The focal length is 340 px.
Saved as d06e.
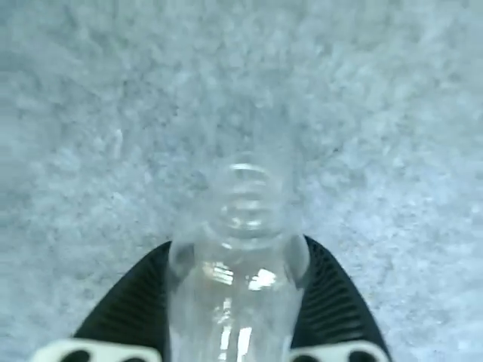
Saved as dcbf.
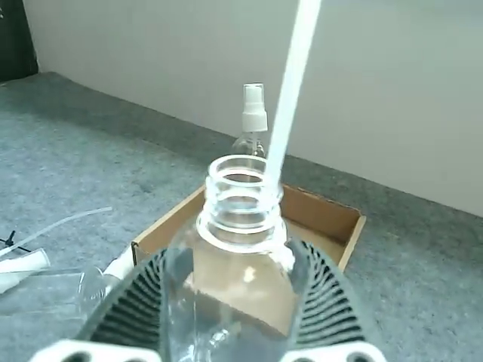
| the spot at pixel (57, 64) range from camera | 0.648 meters |
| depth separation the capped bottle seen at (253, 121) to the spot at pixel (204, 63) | 0.198 meters |
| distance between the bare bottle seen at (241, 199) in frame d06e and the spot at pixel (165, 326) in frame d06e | 0.047 meters |
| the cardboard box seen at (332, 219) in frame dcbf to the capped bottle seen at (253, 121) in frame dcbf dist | 0.132 meters |
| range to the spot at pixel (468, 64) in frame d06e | 0.097 meters |
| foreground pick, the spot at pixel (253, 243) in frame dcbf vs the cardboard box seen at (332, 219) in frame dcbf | The spot at pixel (253, 243) in frame dcbf |
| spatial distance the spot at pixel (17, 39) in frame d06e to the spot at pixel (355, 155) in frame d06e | 0.109 meters |
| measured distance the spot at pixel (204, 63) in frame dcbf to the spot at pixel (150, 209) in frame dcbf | 0.242 meters |
